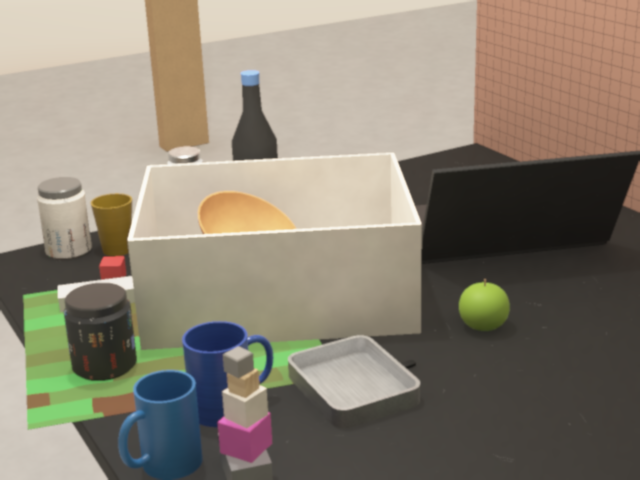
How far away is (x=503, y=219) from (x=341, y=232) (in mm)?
352

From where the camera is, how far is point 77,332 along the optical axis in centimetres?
138.1

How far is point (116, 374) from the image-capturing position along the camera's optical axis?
1409 mm

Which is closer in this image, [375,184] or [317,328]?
[317,328]

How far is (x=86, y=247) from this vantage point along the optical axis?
5.868 feet

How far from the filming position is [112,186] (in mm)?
4083

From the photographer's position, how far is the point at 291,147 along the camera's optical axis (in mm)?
4439

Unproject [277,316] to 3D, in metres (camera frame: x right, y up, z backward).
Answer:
(-0.060, -0.108, -1.478)

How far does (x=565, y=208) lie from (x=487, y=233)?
0.13 meters

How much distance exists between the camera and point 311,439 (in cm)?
127.2

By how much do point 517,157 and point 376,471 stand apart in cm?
109.5

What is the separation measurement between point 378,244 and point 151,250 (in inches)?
12.22

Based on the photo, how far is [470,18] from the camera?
663.3 cm

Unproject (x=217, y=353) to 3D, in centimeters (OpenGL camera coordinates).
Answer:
(-12.3, -13.7, -126.0)

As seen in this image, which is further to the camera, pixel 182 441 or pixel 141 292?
pixel 141 292

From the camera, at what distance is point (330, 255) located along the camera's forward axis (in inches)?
56.89

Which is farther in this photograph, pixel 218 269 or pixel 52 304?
pixel 52 304

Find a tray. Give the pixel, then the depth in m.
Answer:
[353, 381], 1.384 m

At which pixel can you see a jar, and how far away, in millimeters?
(64, 218), 1744 millimeters
